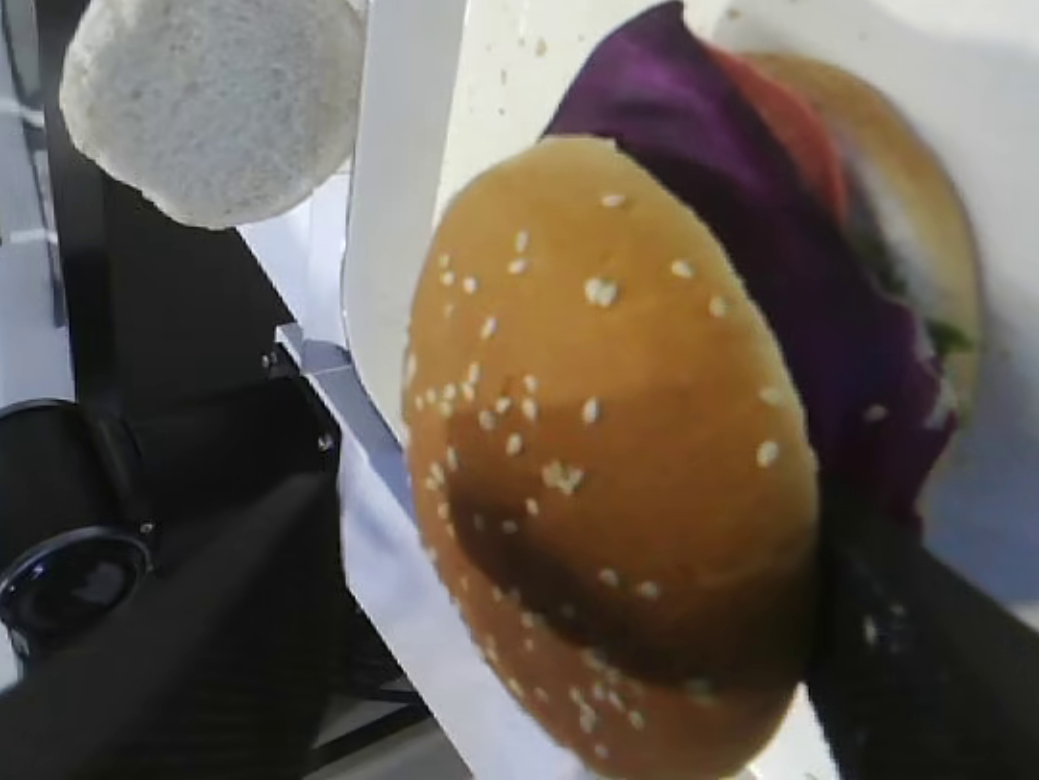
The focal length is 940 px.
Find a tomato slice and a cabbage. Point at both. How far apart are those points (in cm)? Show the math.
Tomato slice: pixel (788, 116), depth: about 13.8 cm
Cabbage: pixel (652, 93), depth: about 14.7 cm
Gap across the image: about 2.0 cm
Depth gap = 14.7 - 13.8 = 0.9 cm
Distance = sqrt(gap across the image^2 + depth gap^2) = sqrt(2.0^2 + 0.9^2) = 2.2 cm
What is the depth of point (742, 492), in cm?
9.7
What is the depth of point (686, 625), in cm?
10.0
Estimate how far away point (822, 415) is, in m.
0.125
